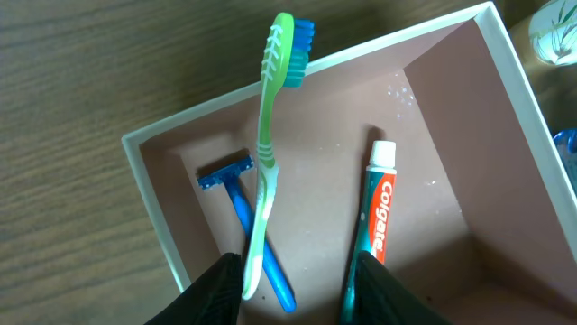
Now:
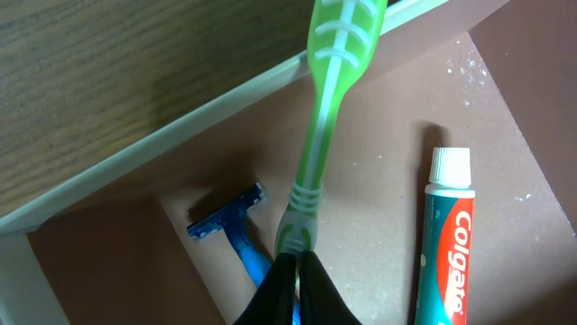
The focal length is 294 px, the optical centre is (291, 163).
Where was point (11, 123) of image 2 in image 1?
[64, 103]
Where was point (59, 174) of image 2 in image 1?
[97, 144]
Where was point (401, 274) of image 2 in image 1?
[345, 231]
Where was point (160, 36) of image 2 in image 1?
[182, 49]
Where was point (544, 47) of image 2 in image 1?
[437, 81]
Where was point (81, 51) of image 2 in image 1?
[122, 55]
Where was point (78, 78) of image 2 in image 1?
[118, 74]
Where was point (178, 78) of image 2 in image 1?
[194, 81]
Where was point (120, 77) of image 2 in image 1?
[150, 76]
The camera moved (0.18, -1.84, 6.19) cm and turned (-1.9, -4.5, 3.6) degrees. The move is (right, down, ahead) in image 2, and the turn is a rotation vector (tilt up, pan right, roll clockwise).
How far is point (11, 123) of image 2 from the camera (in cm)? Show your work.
Match in image 1: (64, 103)
Lens distortion: small
Corrected for the turn = (64, 103) rotated by (1.9, 4.5, -3.6) degrees = (94, 109)
Disparity in x = 94 - 11 = 83 px
Pixels from centre = 94 - 291 = -197 px
Depth = (focal length × move right - pixels from centre × move ahead) / disparity = (294 × 0.18 - (-197) × 6.19) / 83 = (52.92 - (-1219.43)) / 83 = 1272.35 / 83 = 15.3 cm
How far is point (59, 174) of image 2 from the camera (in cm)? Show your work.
Match in image 1: (97, 144)
Lens distortion: small
Corrected for the turn = (97, 144) rotated by (1.9, 4.5, -3.6) degrees = (127, 146)
Disparity in x = 127 - 59 = 68 px
Pixels from centre = 127 - 291 = -164 px
Depth = (focal length × move right - pixels from centre × move ahead) / disparity = (294 × 0.18 - (-164) × 6.19) / 68 = (52.92 - (-1015.16)) / 68 = 1068.08 / 68 = 15.7 cm
